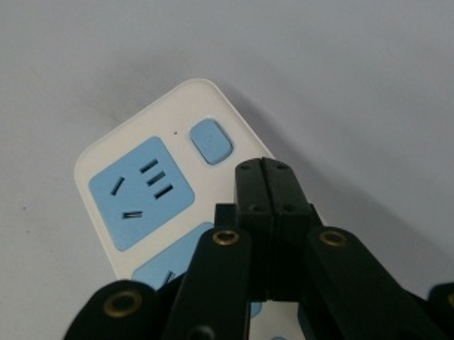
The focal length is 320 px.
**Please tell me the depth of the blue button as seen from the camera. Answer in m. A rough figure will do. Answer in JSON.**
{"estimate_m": 0.12}

